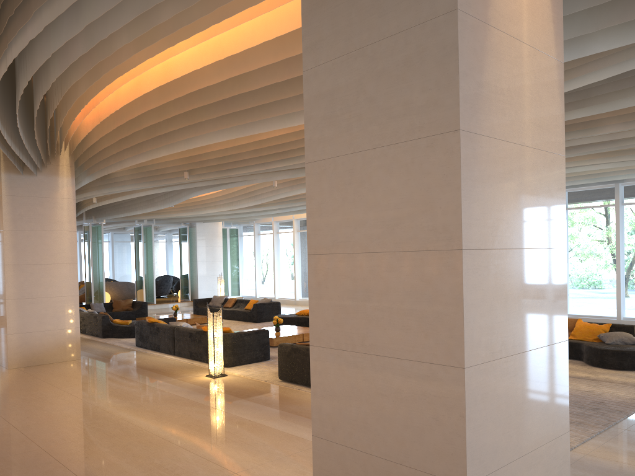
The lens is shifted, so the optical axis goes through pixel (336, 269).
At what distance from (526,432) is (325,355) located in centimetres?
134

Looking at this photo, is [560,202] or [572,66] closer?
[560,202]

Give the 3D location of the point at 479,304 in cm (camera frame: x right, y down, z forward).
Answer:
(77, 19, 299)

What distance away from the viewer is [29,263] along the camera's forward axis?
398 inches

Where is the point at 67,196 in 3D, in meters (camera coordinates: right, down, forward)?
(-5.17, -1.40, 10.57)

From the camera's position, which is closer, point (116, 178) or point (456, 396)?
point (456, 396)

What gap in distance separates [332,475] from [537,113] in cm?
270

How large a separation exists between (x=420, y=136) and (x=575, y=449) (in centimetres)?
367

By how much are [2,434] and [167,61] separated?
455cm

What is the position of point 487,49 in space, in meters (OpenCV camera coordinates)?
(0.84, -1.22, 3.05)

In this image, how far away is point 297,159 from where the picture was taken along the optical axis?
945cm

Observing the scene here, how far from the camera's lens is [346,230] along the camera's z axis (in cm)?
350

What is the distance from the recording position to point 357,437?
3.48m

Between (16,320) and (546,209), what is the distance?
9.71m

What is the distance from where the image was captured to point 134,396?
25.1 feet

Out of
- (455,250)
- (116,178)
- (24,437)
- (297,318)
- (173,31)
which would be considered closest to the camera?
(455,250)

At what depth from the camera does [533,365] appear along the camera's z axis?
3.41m

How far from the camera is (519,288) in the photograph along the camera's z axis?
3288mm

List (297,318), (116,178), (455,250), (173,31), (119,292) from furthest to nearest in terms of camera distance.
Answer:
1. (119,292)
2. (297,318)
3. (116,178)
4. (173,31)
5. (455,250)

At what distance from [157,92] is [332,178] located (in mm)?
4393

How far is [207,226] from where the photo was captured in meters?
23.5

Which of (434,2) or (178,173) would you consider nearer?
(434,2)

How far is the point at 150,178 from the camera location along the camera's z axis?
1162cm
